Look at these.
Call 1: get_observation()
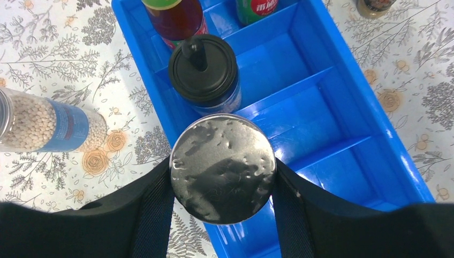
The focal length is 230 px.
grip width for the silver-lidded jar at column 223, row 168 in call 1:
5.4 centimeters
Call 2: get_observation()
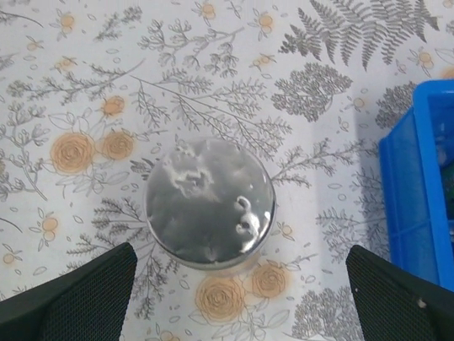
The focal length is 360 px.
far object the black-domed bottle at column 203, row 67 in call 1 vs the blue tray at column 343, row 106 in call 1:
the blue tray
